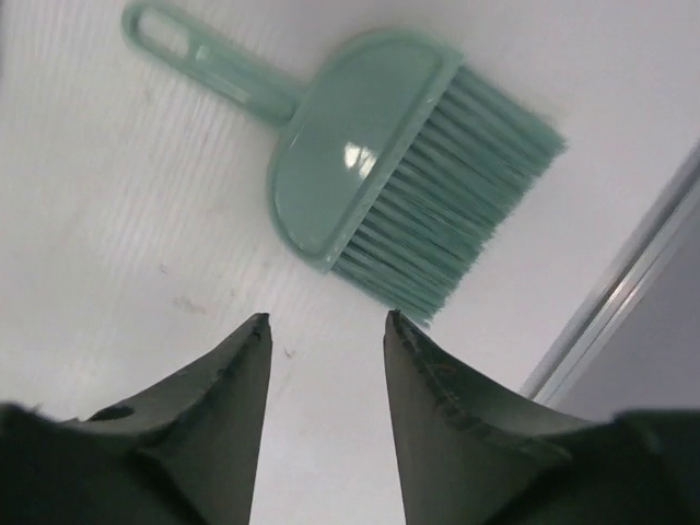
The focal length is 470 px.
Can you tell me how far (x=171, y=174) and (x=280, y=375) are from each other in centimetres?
12.6

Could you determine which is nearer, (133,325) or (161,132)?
(161,132)

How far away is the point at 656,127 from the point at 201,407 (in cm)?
25.5

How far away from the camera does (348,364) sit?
0.271m

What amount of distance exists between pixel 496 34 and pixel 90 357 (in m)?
0.261

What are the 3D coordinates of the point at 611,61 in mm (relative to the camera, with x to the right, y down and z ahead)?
(121, -93, 223)

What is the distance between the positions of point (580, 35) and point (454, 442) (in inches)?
8.57

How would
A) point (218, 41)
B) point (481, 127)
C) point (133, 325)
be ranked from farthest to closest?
point (133, 325)
point (481, 127)
point (218, 41)

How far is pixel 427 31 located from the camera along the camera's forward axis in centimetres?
20.9

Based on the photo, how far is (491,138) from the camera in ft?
0.749

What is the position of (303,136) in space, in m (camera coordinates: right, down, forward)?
(-0.022, -0.059, 0.220)

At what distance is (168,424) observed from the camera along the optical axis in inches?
2.45

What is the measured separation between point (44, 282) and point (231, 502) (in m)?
0.199

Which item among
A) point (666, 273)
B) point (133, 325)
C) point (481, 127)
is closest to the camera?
point (481, 127)

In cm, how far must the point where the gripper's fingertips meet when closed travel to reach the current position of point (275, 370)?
13.0

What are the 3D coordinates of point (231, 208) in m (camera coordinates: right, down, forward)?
(-0.058, -0.026, 0.229)

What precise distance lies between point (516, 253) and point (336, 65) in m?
0.134

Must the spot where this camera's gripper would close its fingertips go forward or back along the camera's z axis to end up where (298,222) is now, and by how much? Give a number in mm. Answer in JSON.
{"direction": "forward", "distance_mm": 87}

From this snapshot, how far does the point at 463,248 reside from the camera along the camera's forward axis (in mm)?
251

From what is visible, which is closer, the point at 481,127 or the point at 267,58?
the point at 267,58

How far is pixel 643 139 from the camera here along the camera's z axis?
0.240 meters

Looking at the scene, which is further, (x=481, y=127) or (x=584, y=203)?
(x=584, y=203)

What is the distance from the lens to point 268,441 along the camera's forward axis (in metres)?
0.286

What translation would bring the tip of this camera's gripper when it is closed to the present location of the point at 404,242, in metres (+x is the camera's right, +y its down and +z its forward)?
(0.035, -0.030, 0.098)

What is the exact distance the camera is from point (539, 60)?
0.219 meters

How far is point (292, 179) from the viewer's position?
227 mm

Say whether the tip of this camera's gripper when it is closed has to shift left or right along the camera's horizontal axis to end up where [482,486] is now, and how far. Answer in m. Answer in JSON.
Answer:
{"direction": "right", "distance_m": 0.023}
